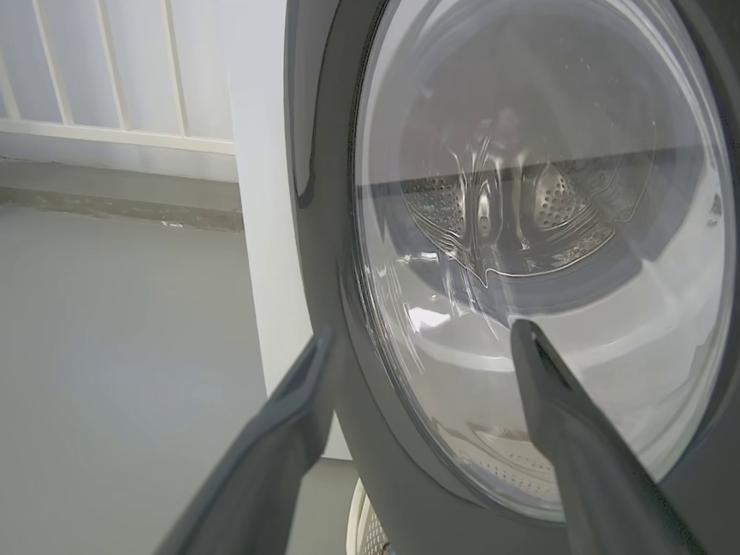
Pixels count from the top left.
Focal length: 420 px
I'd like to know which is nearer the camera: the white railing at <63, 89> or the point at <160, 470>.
the point at <160, 470>

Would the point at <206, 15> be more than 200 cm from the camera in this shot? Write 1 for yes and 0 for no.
0

